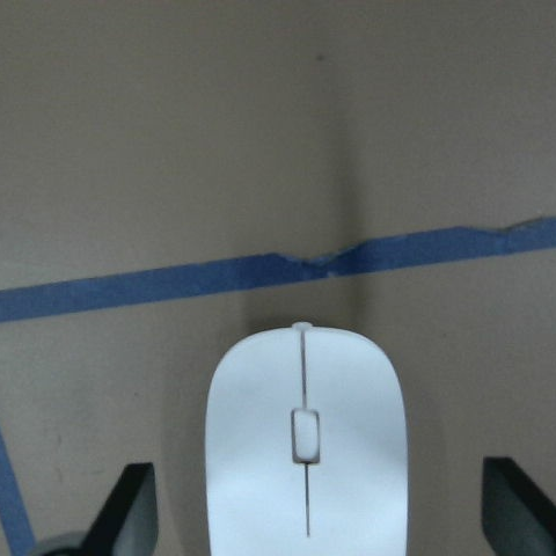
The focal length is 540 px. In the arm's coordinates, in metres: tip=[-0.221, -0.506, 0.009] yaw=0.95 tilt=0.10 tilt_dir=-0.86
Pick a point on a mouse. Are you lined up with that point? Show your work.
Mouse: at (305, 434)
Spot straight below the gripper: (315, 471)
Offset right in the image: about -0.003 m
Offset up in the image: about 0.016 m
Image right, in the arm's axes = (cos(yaw), sin(yaw)) = (cos(0.95), sin(0.95)) = (0.582, 0.813)
Image up, in the arm's axes = (-sin(yaw), cos(yaw)) = (-0.813, 0.582)
Move = offset right * image right + offset up * image up = -0.003 * (0.582, 0.813) + 0.016 * (-0.813, 0.582) = (-0.015, 0.007) m
Goal = tip + move = (-0.221, -0.506) + (-0.015, 0.007) = (-0.236, -0.499) m
Distance to move = sqrt((-0.015)^2 + 0.007^2) = 0.017 m
Lined up (within 0.02 m)? 0.017 < 0.02, so yes
